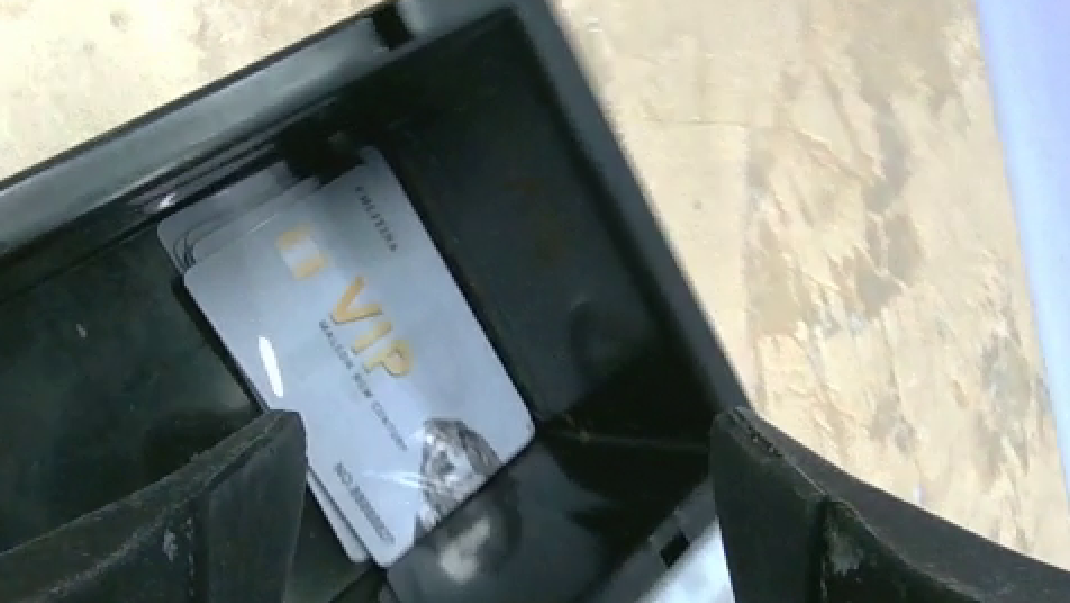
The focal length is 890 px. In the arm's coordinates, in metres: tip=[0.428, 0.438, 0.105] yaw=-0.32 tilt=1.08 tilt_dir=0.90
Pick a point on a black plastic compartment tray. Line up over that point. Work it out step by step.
Black plastic compartment tray: pixel (7, 365)
Where the gripper would land: (338, 422)
Offset right in the picture ≈ -0.070 m
Offset up in the picture ≈ 0.012 m
Picture right, in the arm's axes = (cos(yaw), sin(yaw)) = (cos(-0.32), sin(-0.32)) = (0.949, -0.315)
Picture up, in the arm's axes = (-sin(yaw), cos(yaw)) = (0.315, 0.949)
Move = offset right * picture right + offset up * picture up = -0.070 * (0.949, -0.315) + 0.012 * (0.315, 0.949) = (-0.063, 0.033) m
Target = tip + move = (0.428, 0.438) + (-0.063, 0.033) = (0.365, 0.471) m
Distance to move = sqrt((-0.063)^2 + 0.033^2) = 0.071 m
Lined up before moving (within 0.02 m)? 0.071 >= 0.02, so no
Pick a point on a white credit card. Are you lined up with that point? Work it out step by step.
White credit card: pixel (336, 304)
Where the gripper would land: (338, 422)
Offset right in the picture ≈ -0.001 m
Offset up in the picture ≈ 0.028 m
Picture right, in the arm's axes = (cos(yaw), sin(yaw)) = (cos(-0.32), sin(-0.32)) = (0.949, -0.315)
Picture up, in the arm's axes = (-sin(yaw), cos(yaw)) = (0.315, 0.949)
Move = offset right * picture right + offset up * picture up = -0.001 * (0.949, -0.315) + 0.028 * (0.315, 0.949) = (0.008, 0.027) m
Target = tip + move = (0.428, 0.438) + (0.008, 0.027) = (0.436, 0.465) m
Distance to move = sqrt(0.008^2 + 0.027^2) = 0.028 m
Lined up (within 0.02 m)? 0.028 >= 0.02, so no
